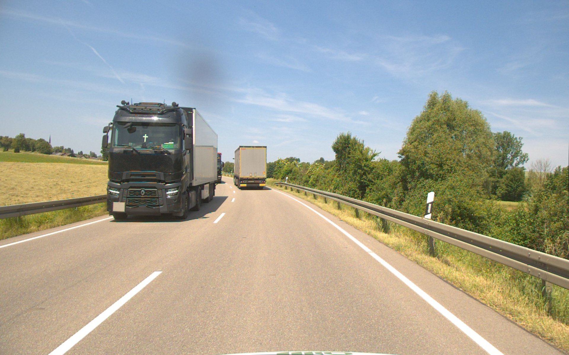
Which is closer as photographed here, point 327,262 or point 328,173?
point 327,262

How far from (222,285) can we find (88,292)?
1739mm

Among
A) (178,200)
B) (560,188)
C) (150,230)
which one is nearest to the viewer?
(560,188)

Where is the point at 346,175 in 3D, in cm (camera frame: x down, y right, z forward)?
(10, 476, 3998)

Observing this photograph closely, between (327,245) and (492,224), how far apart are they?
461 inches

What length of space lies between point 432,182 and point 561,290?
17057 millimetres

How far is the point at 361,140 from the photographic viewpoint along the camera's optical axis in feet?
135

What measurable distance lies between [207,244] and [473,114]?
2449 inches

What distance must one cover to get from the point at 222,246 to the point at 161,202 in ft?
23.1

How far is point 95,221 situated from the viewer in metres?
15.7

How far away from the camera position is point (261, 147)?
43.9 metres

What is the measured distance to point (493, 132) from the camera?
6925 centimetres

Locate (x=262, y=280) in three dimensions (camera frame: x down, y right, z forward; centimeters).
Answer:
(150, -39, 709)

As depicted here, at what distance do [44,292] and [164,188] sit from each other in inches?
416

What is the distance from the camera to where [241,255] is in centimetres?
933

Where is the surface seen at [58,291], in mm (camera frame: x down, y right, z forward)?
(1474, -3041, 6303)

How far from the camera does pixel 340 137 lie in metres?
42.2

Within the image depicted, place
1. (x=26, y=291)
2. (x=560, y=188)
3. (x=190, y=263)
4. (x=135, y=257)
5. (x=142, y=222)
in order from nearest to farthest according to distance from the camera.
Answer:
1. (x=26, y=291)
2. (x=190, y=263)
3. (x=135, y=257)
4. (x=560, y=188)
5. (x=142, y=222)

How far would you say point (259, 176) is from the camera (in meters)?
44.2

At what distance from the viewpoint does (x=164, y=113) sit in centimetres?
1683

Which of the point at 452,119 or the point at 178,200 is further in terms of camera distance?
the point at 452,119

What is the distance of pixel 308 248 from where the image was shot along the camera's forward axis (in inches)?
399

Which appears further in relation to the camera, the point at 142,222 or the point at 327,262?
the point at 142,222
